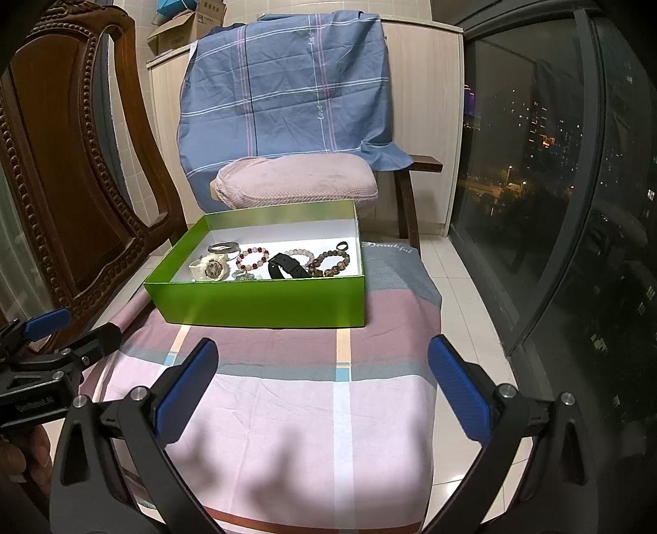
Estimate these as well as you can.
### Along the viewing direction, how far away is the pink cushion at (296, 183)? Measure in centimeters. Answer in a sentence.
I'd estimate 49.3 centimeters.

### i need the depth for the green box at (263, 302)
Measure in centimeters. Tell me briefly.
Roughly 26.4 centimeters from the viewpoint.

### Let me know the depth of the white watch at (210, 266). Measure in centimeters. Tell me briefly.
About 35.7 centimeters.

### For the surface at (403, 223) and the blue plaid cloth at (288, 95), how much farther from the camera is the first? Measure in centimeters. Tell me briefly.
About 26.8 centimeters further away.

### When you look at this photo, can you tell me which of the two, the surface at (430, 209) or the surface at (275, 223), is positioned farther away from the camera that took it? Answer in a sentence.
The surface at (430, 209), it's more distant.

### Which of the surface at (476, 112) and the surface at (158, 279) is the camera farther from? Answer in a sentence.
The surface at (476, 112) is the farther one.

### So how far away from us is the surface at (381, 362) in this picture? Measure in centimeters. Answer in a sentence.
The depth is 23.9 centimeters.

